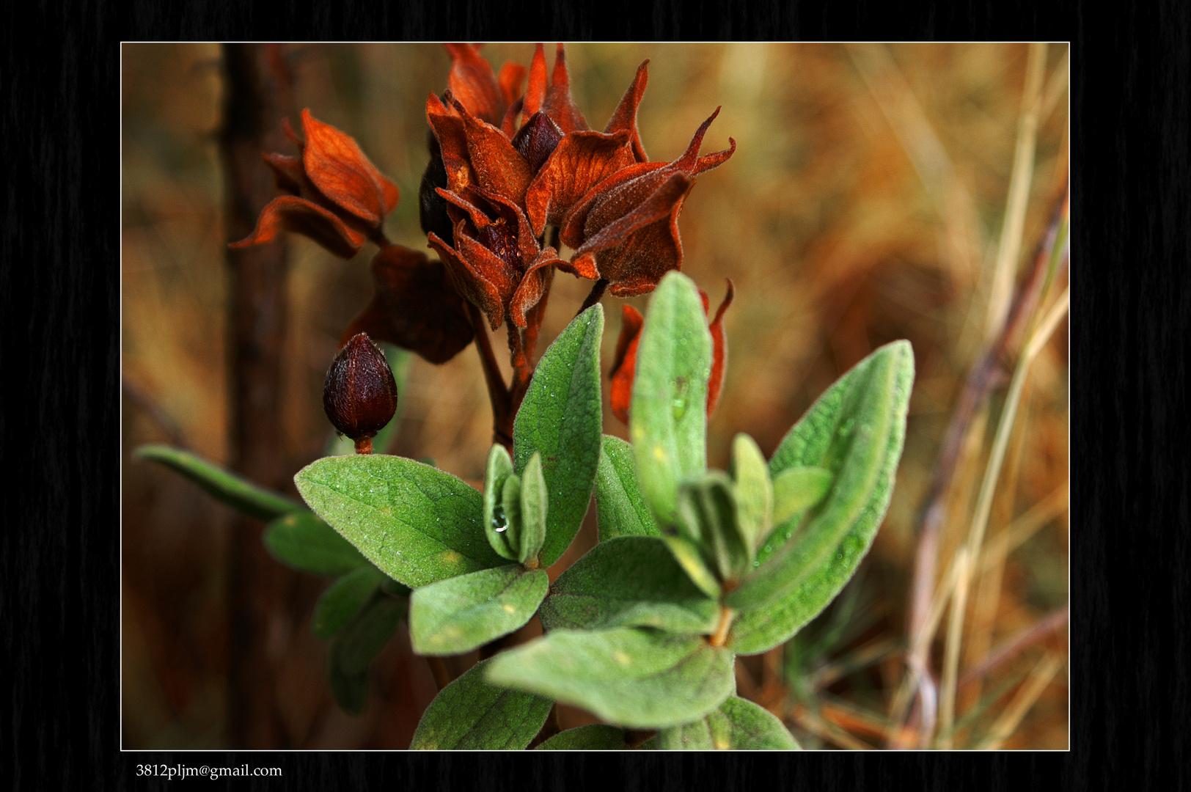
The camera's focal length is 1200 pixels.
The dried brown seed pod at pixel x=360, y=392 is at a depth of 159 mm.
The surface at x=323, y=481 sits 149 mm from the camera.
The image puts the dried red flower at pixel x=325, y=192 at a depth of 164 mm.
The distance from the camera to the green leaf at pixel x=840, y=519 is 130 mm.
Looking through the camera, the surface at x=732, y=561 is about 135 mm away.
